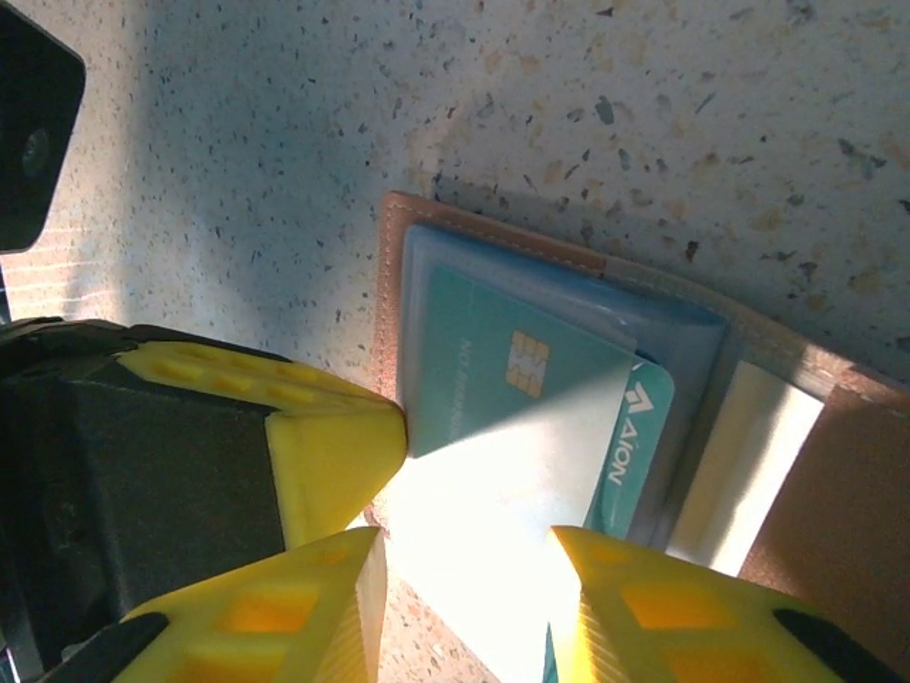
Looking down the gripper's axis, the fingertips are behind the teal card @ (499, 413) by 3 centimeters.
